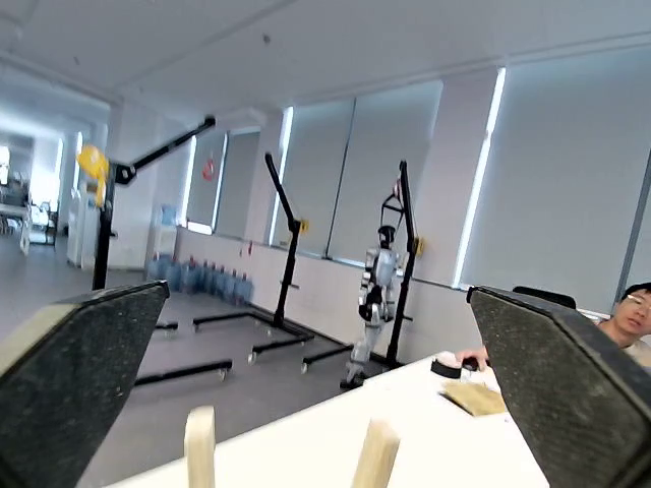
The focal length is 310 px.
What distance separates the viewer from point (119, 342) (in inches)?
2.92

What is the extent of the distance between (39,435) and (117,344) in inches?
1.05

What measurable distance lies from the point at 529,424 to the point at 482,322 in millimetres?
28

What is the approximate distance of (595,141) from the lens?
1872 millimetres

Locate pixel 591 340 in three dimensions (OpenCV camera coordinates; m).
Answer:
(0.048, 0.014, 0.056)

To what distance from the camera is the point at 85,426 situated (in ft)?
0.201

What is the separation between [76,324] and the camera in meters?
0.060

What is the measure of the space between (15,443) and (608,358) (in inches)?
3.72

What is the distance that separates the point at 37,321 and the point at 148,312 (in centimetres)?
3.0

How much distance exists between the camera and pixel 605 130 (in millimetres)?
1847

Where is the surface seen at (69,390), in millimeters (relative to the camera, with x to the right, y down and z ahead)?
(-47, 23, 57)

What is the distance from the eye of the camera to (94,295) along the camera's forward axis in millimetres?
72

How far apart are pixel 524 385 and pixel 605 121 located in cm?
258.5

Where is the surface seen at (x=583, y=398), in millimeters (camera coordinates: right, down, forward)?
(45, 23, 53)

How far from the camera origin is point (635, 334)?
1.052 metres

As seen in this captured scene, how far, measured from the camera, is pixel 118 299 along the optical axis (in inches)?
2.96

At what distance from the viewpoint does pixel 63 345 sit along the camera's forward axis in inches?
2.19

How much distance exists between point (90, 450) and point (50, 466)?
11mm
